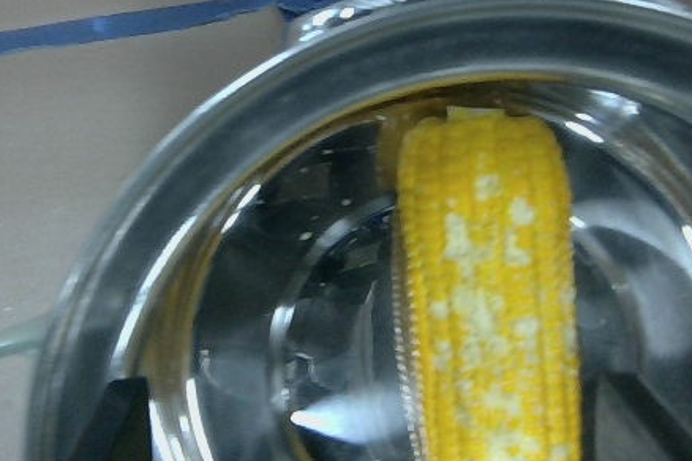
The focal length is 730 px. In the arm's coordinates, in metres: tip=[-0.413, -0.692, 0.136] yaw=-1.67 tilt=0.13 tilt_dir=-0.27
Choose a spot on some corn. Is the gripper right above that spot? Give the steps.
Corn: pixel (484, 190)
Spot straight below the gripper: (344, 305)
Gap right in the picture ≈ 0.036 m
Gap up in the picture ≈ 0.041 m
Picture right, in the arm's axes = (cos(yaw), sin(yaw)) = (cos(-1.67), sin(-1.67)) = (-0.099, -0.995)
Picture up, in the arm's axes = (-sin(yaw), cos(yaw)) = (0.995, -0.099)
Move = gap right × picture right + gap up × picture up = 0.036 × (-0.099, -0.995) + 0.041 × (0.995, -0.099) = (0.037, -0.040) m
Target = tip + move = (-0.413, -0.692) + (0.037, -0.040) = (-0.376, -0.732) m
Length of the move = √(0.037² + (-0.040)²) = 0.054 m
Lined up (within 0.02 m)? 0.054 ≥ 0.02, so no
